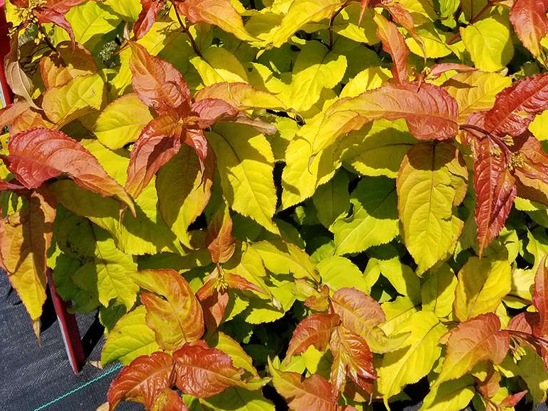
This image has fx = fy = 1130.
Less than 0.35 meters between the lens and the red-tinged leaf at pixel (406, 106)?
No.
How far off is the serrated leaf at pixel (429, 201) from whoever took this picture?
0.830 meters.
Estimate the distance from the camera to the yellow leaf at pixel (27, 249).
0.832 meters.
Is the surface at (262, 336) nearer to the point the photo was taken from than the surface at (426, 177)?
No.
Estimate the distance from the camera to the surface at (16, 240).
0.836 meters.
